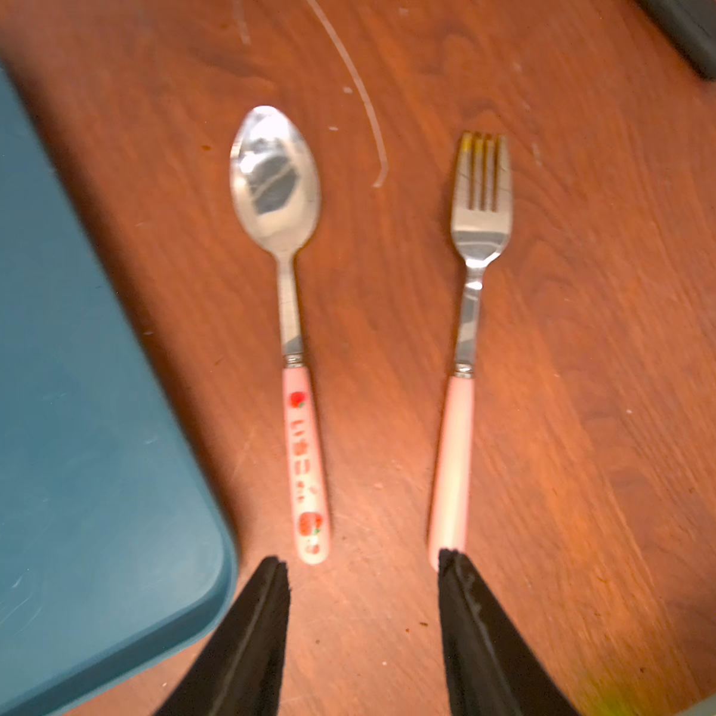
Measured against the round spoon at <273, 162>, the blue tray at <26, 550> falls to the left in the image.
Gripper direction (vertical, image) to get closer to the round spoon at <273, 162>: up.
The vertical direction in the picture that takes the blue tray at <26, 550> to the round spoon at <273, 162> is up.
